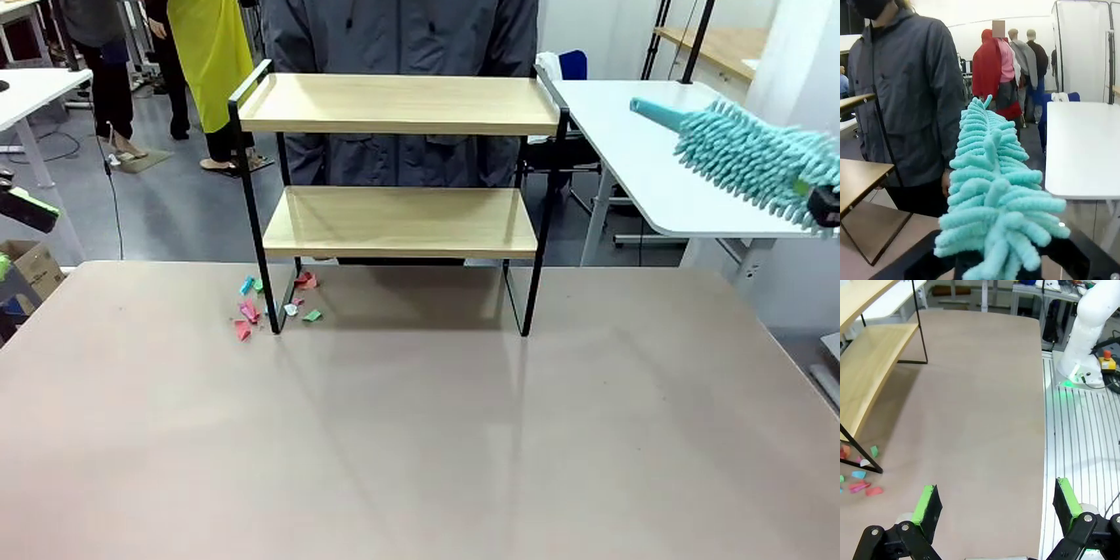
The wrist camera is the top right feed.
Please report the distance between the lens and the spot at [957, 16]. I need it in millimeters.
Around 4954 millimeters

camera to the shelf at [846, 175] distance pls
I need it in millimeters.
Around 459 millimeters

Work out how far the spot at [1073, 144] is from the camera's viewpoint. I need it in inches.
Around 32.5 inches

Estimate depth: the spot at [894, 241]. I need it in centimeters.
Around 45.2 centimeters

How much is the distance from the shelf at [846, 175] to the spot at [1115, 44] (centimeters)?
Around 361.3 centimeters

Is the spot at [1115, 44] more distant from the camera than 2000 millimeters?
Yes

